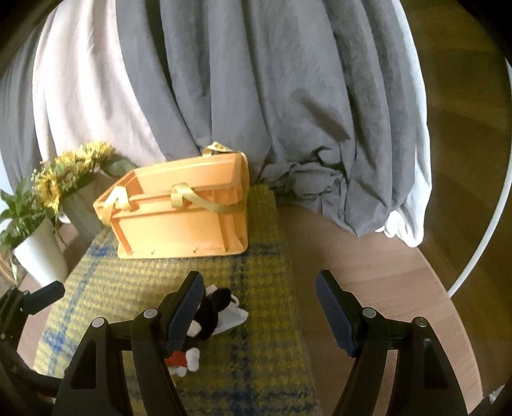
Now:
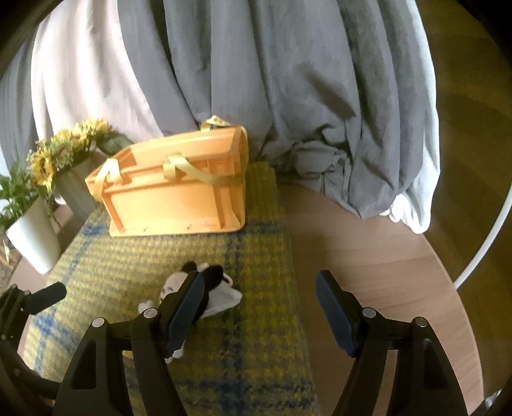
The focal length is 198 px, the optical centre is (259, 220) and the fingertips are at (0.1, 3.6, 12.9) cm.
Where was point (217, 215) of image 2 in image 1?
[222, 239]
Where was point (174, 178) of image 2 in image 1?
[181, 206]
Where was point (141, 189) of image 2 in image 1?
[149, 216]
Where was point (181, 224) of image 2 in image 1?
[188, 247]
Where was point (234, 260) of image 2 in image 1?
[239, 282]
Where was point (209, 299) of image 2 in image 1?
[219, 318]
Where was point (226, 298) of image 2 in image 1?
[234, 317]
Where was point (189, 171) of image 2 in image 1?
[195, 200]
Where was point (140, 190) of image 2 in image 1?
[148, 216]
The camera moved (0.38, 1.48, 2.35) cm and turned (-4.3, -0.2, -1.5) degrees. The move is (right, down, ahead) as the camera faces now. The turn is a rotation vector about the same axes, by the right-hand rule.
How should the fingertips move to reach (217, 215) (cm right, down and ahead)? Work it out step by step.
Same point in image 1: (222, 239)
Lens distortion: small
With the camera's turn undone = (222, 239) rotated by (4.3, 0.2, 1.5) degrees = (223, 223)
Shift in y = 223 - 215 = 8 px, too small to triangulate
Depth by eye ~ 30.8 cm
Right of the camera = (x - centre x) * depth / focal length = (217 - 259) * 30.8 / 198 = -6.5 cm
Down from the camera = (y - centre y) * depth / focal length = (215 - 220) * 30.8 / 198 = -0.8 cm
Offset = (right, down, depth) - fingertips = (-6.5, -0.8, 30.8) - (0.1, 3.6, 12.9) = (-6.6, -4.4, 17.9) cm
If I closed now, would that point be between the fingertips? no
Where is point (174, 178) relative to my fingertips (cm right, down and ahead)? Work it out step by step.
Same point in image 1: (181, 206)
Lens distortion: too large to triangulate
Depth by eye ~ 25.5 cm
Right of the camera ~ -11.8 cm
Down from the camera ~ -5.9 cm
Offset = (right, down, depth) - fingertips = (-11.8, -5.9, 25.5) - (0.1, 3.6, 12.9) = (-11.9, -9.5, 12.6) cm
If I closed now, would that point be between the fingertips? no
